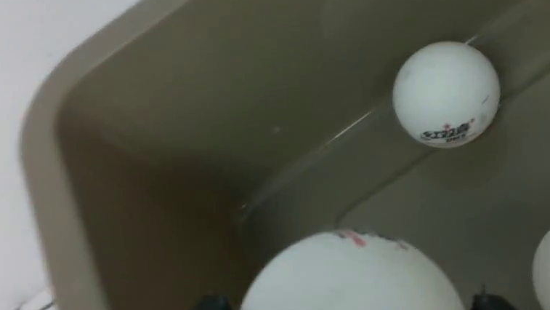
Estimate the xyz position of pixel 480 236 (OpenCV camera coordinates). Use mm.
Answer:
(73, 29, 227)

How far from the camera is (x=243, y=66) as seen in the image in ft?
0.763

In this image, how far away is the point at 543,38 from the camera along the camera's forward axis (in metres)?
0.256

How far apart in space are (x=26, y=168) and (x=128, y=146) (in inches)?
1.34

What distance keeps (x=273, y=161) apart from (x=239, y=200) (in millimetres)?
21

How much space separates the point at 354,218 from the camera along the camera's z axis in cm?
25.1

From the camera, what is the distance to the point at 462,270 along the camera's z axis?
0.736 feet

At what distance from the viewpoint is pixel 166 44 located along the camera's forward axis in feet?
0.715

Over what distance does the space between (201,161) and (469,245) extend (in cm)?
10.3

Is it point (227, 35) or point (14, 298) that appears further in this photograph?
point (14, 298)

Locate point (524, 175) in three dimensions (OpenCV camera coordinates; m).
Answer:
(0.091, 0.007, 0.232)

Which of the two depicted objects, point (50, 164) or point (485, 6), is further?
point (485, 6)

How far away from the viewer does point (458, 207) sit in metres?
0.236

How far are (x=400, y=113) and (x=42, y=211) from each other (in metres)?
0.124

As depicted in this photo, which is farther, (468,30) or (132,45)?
(468,30)

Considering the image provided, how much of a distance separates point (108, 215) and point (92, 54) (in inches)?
2.13

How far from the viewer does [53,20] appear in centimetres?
22.1

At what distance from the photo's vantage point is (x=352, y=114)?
0.266m

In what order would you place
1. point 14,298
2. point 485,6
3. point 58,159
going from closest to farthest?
point 58,159
point 485,6
point 14,298

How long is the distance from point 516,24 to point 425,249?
0.103 meters

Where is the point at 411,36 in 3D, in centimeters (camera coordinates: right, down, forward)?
(5.3, -4.6, 25.2)

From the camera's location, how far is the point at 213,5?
0.706 ft

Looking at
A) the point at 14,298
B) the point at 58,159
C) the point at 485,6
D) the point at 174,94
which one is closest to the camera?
the point at 58,159
